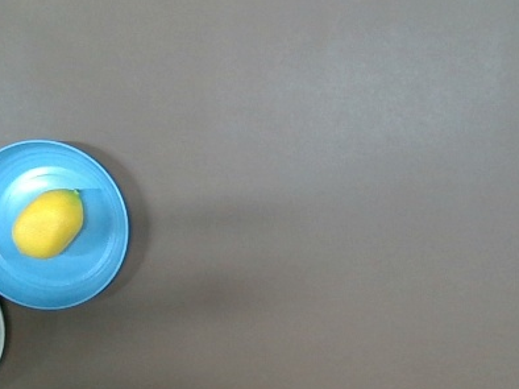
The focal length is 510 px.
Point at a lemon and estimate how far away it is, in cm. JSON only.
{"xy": [46, 222], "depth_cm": 53.3}
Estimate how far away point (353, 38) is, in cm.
56.2
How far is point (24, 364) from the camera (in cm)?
61.7
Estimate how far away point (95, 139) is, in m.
0.59
